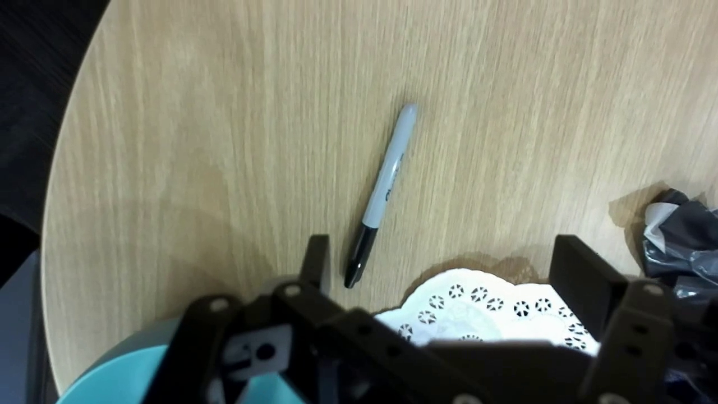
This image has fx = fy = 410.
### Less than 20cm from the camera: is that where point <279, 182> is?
Nope

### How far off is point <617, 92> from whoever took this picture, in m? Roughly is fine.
The camera sees point <617, 92> at a depth of 0.28m.

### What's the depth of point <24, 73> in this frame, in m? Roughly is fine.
Seen from the camera, point <24, 73> lies at a depth of 0.90m.

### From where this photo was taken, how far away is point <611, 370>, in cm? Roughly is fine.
Looking through the camera, point <611, 370> is about 8cm away.

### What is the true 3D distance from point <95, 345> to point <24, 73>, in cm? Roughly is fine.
The segment joining point <95, 345> and point <24, 73> has a length of 91cm.

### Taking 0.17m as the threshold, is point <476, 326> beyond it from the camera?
Yep

